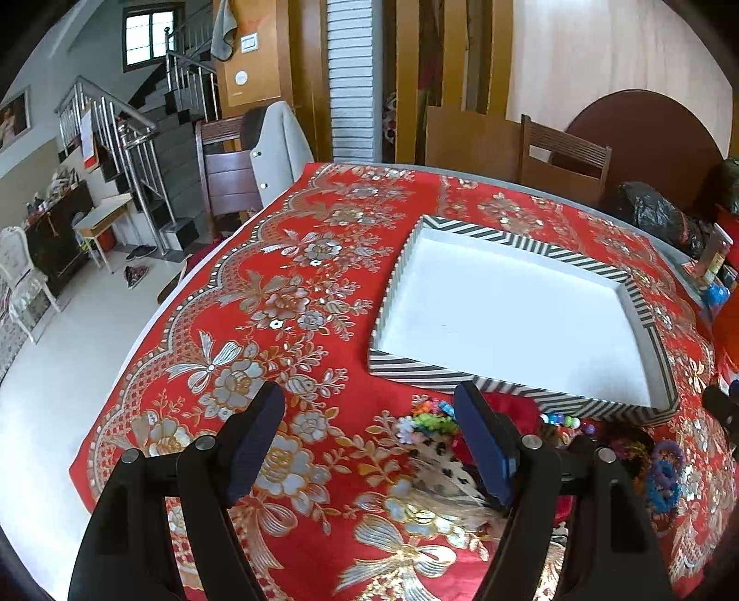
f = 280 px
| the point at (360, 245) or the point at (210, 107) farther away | The point at (210, 107). |
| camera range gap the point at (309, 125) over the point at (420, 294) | 68 cm. |
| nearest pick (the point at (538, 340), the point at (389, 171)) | The point at (538, 340). |
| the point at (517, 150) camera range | 80 cm. |
